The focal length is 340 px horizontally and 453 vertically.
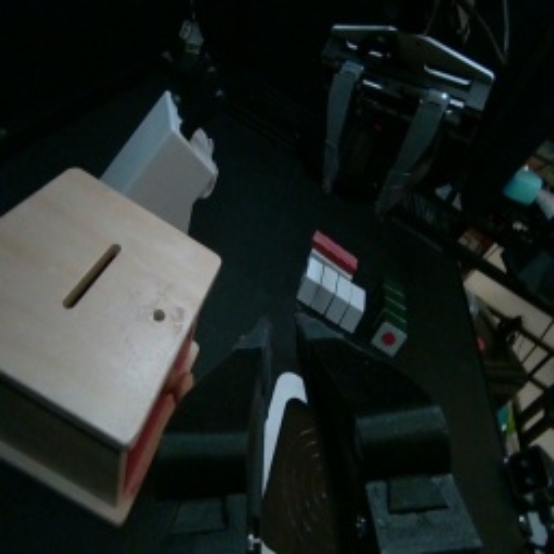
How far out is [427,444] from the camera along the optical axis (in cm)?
7.1

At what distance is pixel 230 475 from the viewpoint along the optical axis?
0.226 feet

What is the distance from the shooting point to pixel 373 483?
7.0 cm
